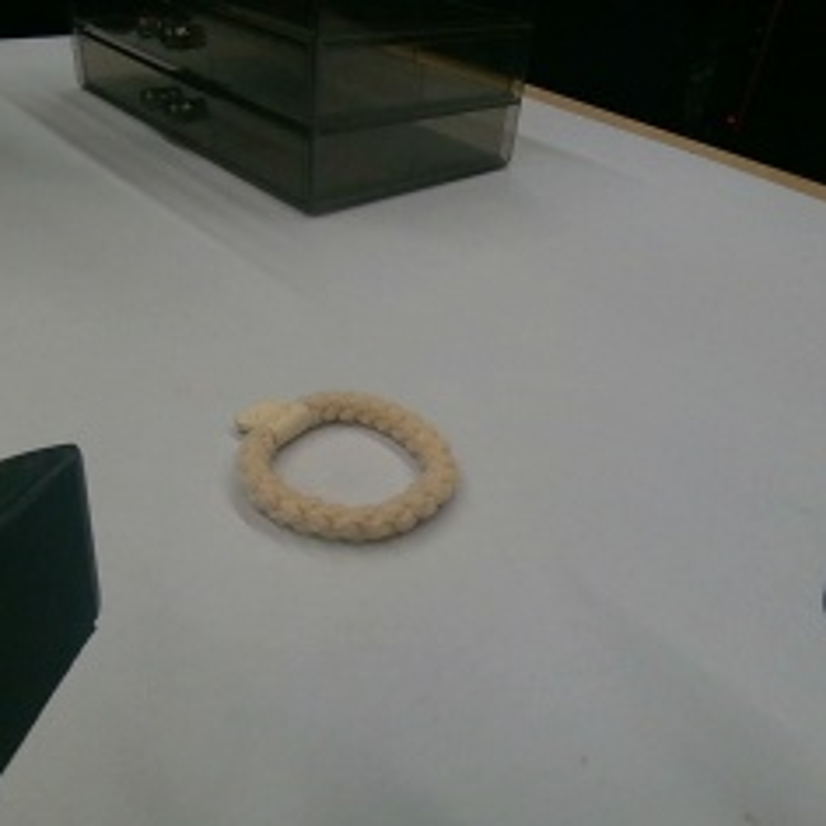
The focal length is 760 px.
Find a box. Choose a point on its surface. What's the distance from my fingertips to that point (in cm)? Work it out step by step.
Where the fingertips would meet: at (454, 464), depth ≈ 11.2 cm
Box: at (348, 96), depth ≈ 31.3 cm
Ahead = object depth - fingertip depth = 31.3 - 11.2 = 20.1 cm
Right of the fingertips ≈ -2.8 cm
Down from the fingertips ≈ -14.0 cm
Straight-line distance = sqrt(ahead^2 + right^2 + down^2) = sqrt(20.1^2 + (-2.8)^2 + (-14.0)^2) = 24.7 cm
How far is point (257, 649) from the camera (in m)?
0.151
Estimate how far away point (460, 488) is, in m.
0.196
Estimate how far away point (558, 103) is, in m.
0.538
